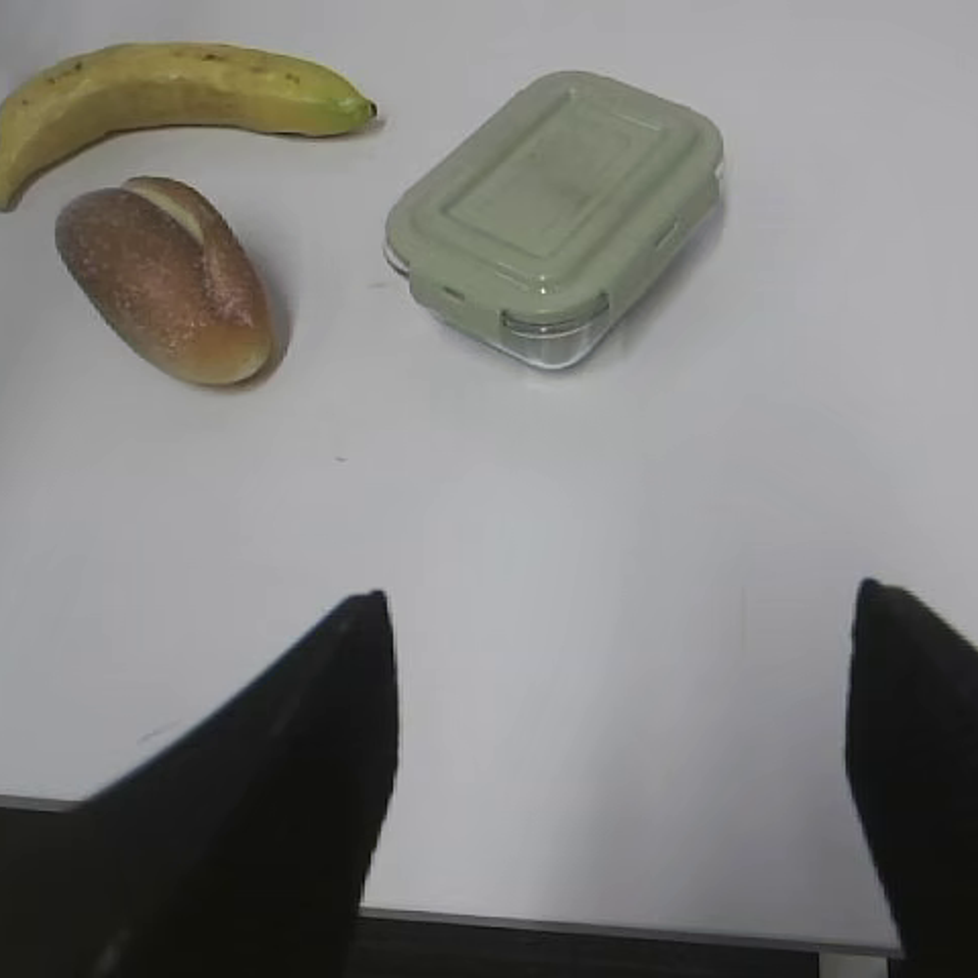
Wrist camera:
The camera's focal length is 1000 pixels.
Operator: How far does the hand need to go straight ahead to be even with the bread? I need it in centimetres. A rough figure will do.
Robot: About 30 centimeters.
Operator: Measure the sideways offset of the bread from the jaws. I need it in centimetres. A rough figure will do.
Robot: Left by 18 centimeters.
